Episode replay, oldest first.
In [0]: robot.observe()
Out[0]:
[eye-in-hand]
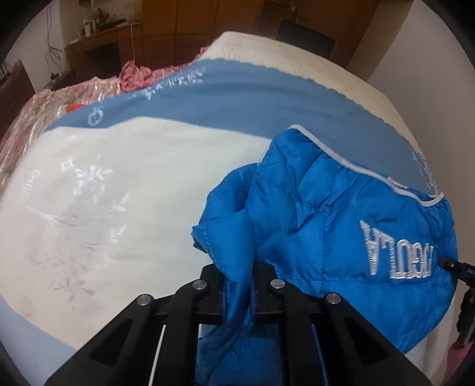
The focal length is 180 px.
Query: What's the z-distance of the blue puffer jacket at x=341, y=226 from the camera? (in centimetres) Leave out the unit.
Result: 16.9
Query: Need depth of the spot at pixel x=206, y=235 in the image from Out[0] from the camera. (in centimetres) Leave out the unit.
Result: 9.6
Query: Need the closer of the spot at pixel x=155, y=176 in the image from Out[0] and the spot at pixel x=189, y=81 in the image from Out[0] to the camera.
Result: spot at pixel x=155, y=176 in the image from Out[0]
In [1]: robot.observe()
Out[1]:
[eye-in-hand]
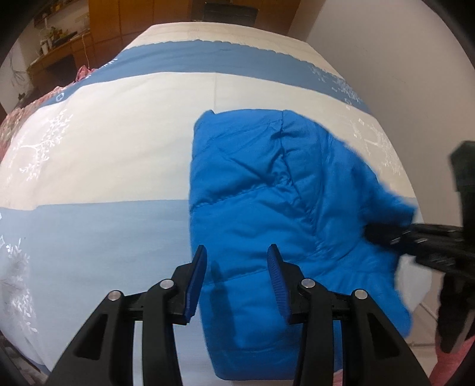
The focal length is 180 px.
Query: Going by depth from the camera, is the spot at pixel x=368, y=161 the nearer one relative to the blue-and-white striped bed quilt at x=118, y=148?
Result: no
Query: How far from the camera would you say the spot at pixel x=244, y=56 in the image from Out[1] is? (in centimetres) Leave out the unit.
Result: 43.0
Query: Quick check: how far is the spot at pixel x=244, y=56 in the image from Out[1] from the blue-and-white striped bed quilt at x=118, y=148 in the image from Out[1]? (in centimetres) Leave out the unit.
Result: 45.8
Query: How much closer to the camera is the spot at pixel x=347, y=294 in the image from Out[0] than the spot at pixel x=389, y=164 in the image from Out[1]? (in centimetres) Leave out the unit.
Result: 25.4
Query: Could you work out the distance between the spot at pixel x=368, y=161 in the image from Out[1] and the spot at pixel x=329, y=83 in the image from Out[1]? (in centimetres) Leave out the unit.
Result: 35.3
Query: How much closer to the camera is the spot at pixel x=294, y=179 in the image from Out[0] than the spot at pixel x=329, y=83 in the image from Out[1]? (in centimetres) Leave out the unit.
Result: 32.1
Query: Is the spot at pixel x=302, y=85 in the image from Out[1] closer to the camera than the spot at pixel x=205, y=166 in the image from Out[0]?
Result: no
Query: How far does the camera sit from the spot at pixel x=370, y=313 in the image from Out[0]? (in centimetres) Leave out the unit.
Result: 12.0
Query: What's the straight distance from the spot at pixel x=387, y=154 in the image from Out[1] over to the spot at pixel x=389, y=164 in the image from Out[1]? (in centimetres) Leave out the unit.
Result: 4.7
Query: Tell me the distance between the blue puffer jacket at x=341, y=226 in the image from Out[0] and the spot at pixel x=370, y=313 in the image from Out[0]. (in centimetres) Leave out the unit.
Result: 10.1
